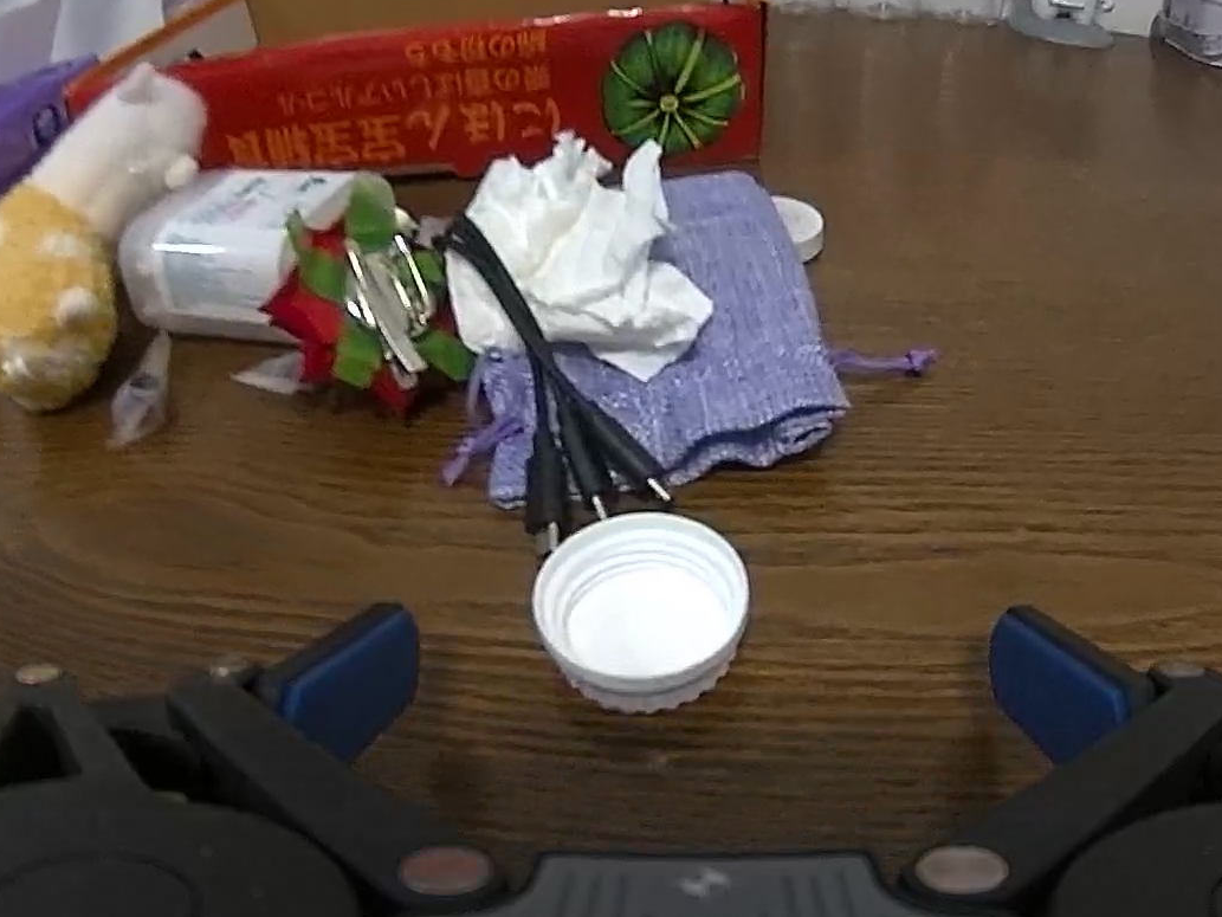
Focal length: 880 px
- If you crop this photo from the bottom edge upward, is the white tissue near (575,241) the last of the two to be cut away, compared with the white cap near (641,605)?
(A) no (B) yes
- (B) yes
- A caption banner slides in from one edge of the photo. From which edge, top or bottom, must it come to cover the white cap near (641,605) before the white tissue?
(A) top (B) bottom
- (B) bottom
